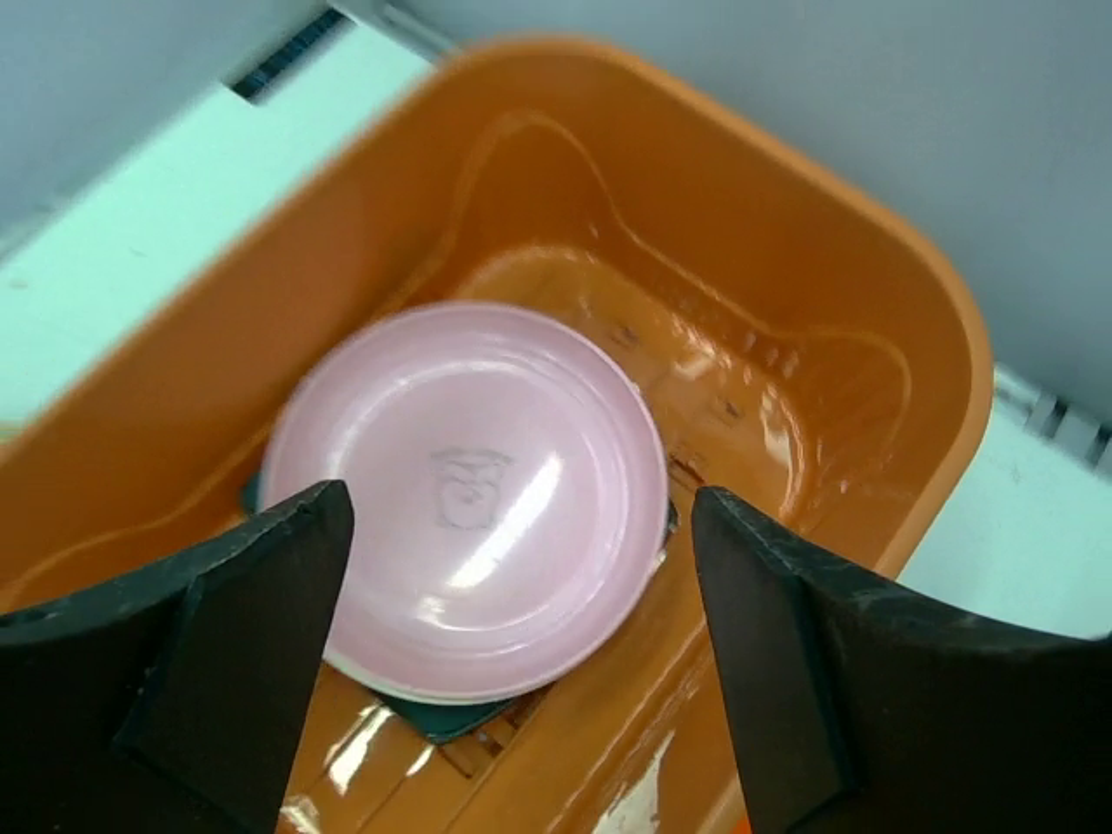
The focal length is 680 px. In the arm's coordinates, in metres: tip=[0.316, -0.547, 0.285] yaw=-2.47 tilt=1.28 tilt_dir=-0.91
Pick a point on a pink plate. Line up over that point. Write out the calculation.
Pink plate: at (492, 443)
Where the gripper would land: (522, 610)
Error right in the picture: about -0.016 m
Error up in the picture: about 0.081 m
Picture right, in the arm's axes = (cos(yaw), sin(yaw)) = (cos(-2.47), sin(-2.47)) = (-0.783, -0.622)
Picture up, in the arm's axes = (-sin(yaw), cos(yaw)) = (0.622, -0.783)
Move = error right * picture right + error up * picture up = -0.016 * (-0.783, -0.622) + 0.081 * (0.622, -0.783) = (0.063, -0.053) m
New position = tip + move = (0.316, -0.547) + (0.063, -0.053) = (0.379, -0.600) m
Length of the move = sqrt(0.063^2 + (-0.053)^2) = 0.082 m
Lined up already (within 0.02 m)? 0.082 >= 0.02, so no
